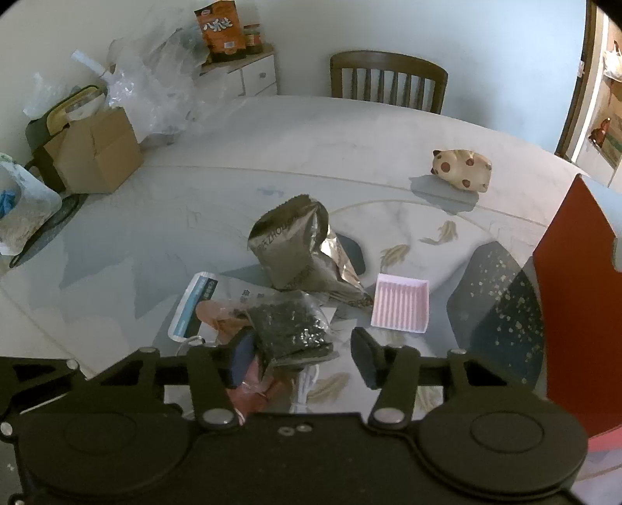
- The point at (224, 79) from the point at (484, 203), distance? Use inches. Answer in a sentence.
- The segment joining the point at (224, 79) and the point at (484, 203) has a length of 21.3 in.
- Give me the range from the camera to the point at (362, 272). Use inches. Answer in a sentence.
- The point at (362, 272) has a depth from the camera of 9.1 in.
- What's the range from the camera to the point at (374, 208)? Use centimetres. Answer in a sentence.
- The distance between the lens and the point at (374, 208) is 28.4 cm.
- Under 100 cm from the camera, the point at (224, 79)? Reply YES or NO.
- YES.
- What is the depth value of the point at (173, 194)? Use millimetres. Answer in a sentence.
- The point at (173, 194) sits 323 mm from the camera.
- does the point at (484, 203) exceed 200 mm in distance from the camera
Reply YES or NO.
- YES.
